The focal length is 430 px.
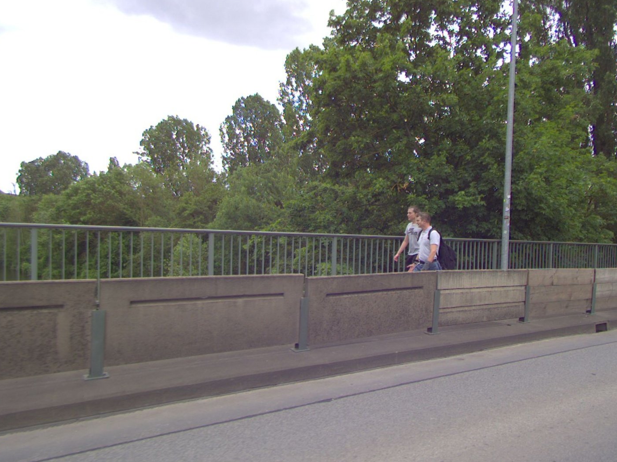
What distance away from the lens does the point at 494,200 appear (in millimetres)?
11634

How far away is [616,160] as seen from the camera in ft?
74.4

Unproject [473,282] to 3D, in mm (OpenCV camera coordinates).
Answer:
(2445, 743, 6464)

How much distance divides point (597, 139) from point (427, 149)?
17557mm

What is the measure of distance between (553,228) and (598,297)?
213 inches

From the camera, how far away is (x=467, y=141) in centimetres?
1279

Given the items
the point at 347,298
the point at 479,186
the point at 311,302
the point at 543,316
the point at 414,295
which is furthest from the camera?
the point at 479,186

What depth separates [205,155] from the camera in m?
49.3

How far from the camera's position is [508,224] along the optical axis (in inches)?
477

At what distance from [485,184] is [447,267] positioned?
6.59 m

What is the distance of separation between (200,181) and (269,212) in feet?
64.1

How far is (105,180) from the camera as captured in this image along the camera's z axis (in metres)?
62.1

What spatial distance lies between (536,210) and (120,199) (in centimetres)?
6308

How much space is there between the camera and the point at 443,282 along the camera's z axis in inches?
240

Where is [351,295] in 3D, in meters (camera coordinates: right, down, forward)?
(0.52, 0.75, 5.23)

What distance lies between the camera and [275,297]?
4644 millimetres

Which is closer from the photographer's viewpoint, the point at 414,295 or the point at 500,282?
the point at 414,295

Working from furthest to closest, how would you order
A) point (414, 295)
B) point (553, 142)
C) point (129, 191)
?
point (129, 191) > point (553, 142) > point (414, 295)

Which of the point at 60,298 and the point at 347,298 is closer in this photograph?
the point at 60,298

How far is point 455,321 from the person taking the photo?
21.2 ft

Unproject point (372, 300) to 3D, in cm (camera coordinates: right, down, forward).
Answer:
(80, 84, 544)

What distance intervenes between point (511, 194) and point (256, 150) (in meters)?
67.1

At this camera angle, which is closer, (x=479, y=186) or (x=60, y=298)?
(x=60, y=298)
